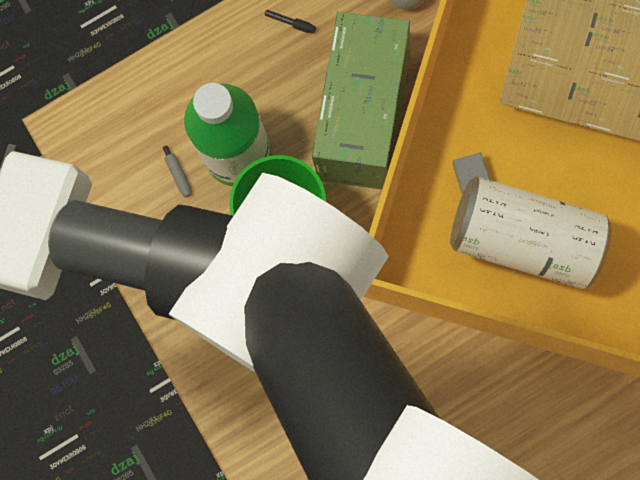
Q1. The spot at (16, 309) is how far from the camera? Measure in mm.
A1. 1921 mm.

Q2. depth of the can at (531, 233)
Measure in mm.
A2. 972 mm.

Q3. What is the distance between the camera and the plug at (293, 22)? Measure in mm.
A3. 1105 mm.

Q4. Next, the distance between the plug at (293, 22) and the can at (531, 233). Measure in mm.
A4. 309 mm.

Q5. How far does the spot at (448, 206) lie from the point of view of this shot? Measure in mm.
A5. 1059 mm.

Q6. So how far away from us is the box at (362, 100) in this picture? Measure in mm.
A6. 1012 mm.

Q7. Distance of the spot at (125, 411) from camera < 1000 mm? (Y/N)
A7. N.

